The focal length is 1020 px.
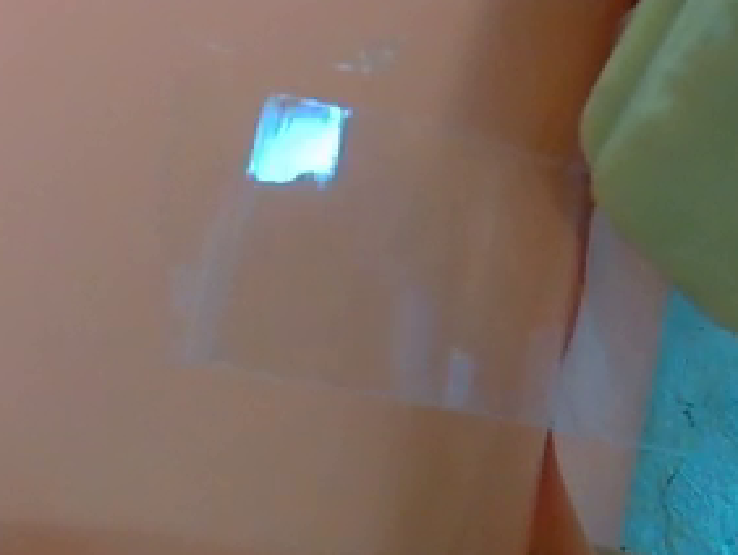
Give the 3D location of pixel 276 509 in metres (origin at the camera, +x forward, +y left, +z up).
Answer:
(0.078, 0.007, -0.017)

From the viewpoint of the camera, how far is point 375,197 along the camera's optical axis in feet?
0.27

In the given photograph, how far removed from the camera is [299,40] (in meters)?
0.09

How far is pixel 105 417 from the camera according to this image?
0.08m

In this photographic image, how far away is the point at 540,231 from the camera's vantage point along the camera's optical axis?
8.0 cm

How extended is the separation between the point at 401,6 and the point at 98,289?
0.04 m

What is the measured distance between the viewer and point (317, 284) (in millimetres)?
81

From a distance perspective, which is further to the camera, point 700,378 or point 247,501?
point 700,378

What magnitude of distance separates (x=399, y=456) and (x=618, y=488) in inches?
2.63

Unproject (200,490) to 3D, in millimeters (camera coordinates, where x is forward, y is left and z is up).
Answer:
(80, 13, -17)

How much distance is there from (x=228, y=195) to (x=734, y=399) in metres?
0.08

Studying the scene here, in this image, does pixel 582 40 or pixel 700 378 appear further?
pixel 700 378

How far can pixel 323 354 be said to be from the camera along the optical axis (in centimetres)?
8.0

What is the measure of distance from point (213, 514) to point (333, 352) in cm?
1.6

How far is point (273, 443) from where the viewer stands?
7.9 centimetres

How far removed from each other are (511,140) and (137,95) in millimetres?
33

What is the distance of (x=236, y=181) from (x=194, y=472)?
0.078ft

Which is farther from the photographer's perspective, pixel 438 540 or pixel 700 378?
pixel 700 378

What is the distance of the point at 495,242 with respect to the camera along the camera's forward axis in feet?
0.26

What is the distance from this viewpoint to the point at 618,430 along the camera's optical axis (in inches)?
5.42

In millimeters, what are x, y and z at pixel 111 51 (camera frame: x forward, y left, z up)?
(91, 24, 21)
